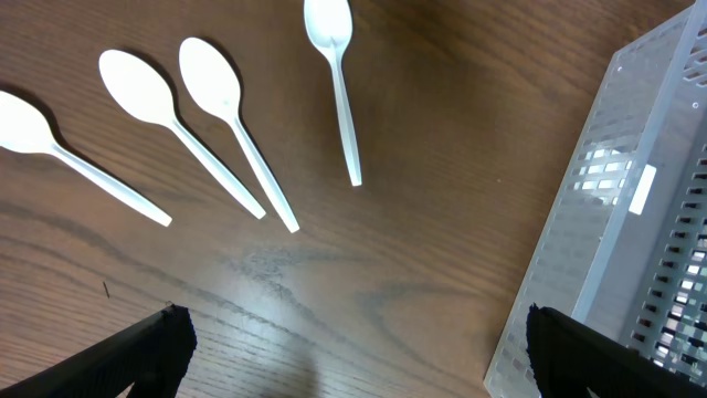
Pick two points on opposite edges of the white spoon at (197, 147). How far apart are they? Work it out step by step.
Physical size: about 17.2 cm
Edge pixels: (103, 53), (264, 214)
Apparent size = sqrt((264 - 103)^2 + (214 - 53)^2) = 228 px
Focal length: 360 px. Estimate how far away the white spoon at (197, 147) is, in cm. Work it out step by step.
Distance = focal length * physical size / apparent size = 360 * 17.2 / 228 = 27.2 cm
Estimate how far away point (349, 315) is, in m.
0.30
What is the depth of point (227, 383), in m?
0.29
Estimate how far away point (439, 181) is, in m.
0.30
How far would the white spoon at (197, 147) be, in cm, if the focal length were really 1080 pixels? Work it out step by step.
Distance = focal length * physical size / apparent size = 1080 * 17.2 / 228 = 81.5 cm
